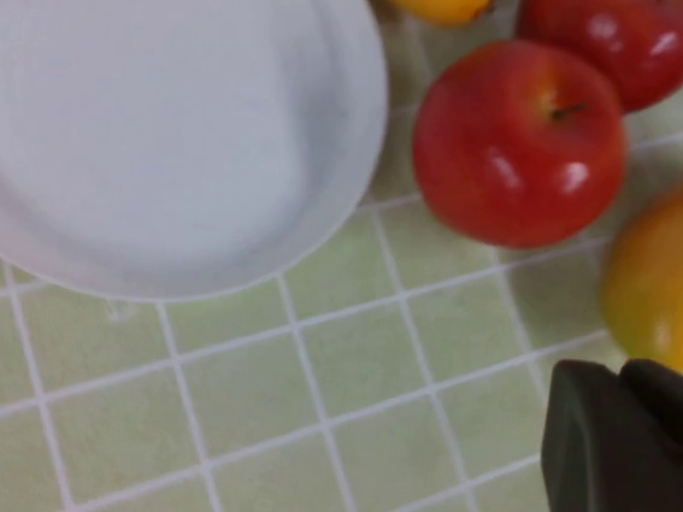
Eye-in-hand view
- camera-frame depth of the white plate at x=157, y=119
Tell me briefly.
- Maybe 0.291 metres.
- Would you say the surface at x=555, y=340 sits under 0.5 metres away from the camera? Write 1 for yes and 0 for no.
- 1
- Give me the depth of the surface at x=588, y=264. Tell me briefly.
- Estimated at 0.329 metres.
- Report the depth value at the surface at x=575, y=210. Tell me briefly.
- Around 0.265 metres.
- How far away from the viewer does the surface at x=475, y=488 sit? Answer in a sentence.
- The camera is 0.293 metres from the surface at x=475, y=488.
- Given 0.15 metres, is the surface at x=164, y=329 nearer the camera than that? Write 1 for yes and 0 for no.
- 0
